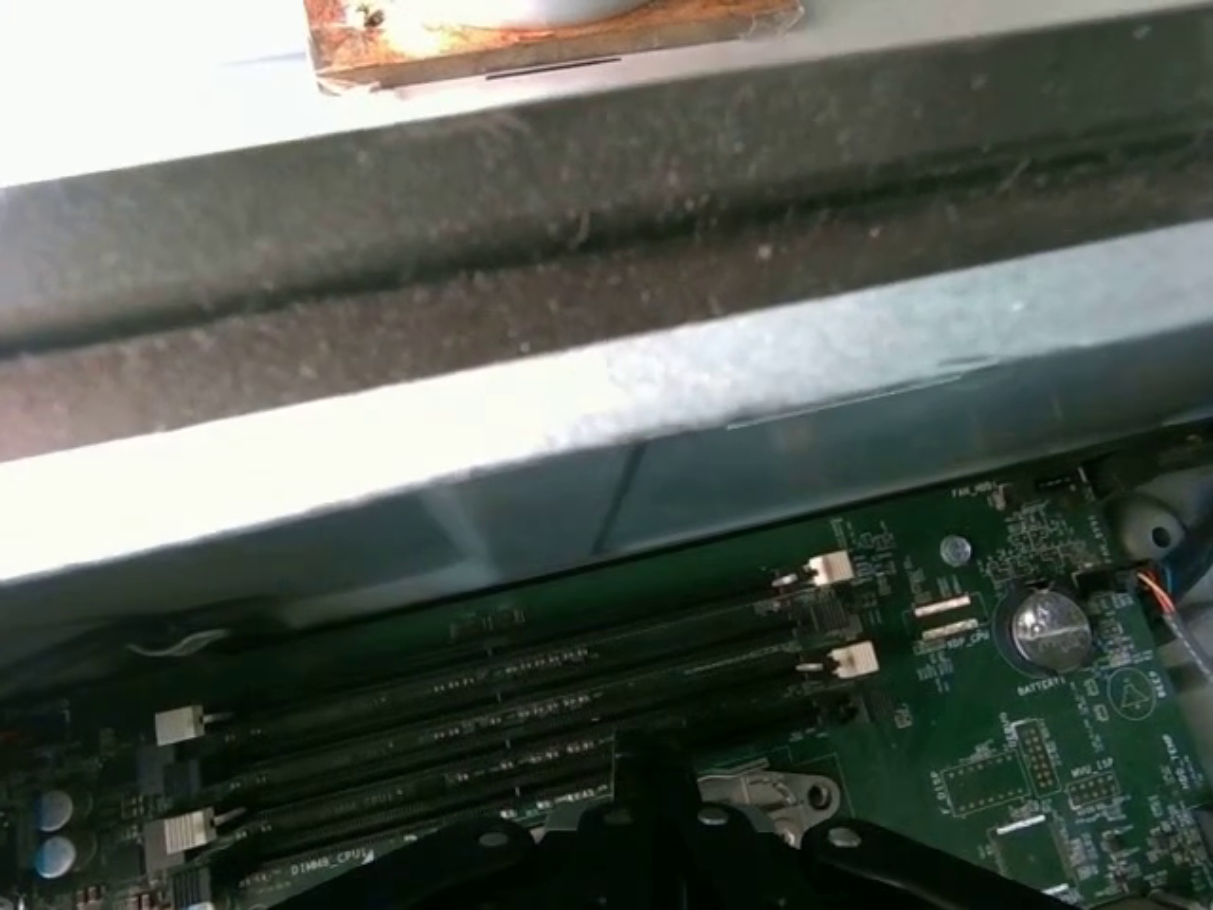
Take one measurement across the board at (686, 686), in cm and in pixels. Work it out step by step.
Actual size: about 26.0 cm
Edges: (87, 689), (1169, 684)
Apparent size = sqrt((1169 - 87)^2 + (689 - 684)^2) = 1082 px
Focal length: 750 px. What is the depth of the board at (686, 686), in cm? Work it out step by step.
Depth = focal length * actual size / apparent size = 750 * 26.0 / 1082 = 18.0 cm
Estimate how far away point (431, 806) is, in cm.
16.6
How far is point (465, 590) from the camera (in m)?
0.178
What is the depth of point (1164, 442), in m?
0.189
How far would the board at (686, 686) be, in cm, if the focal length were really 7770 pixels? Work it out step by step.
Depth = focal length * actual size / apparent size = 7770 * 26.0 / 1082 = 186.7 cm
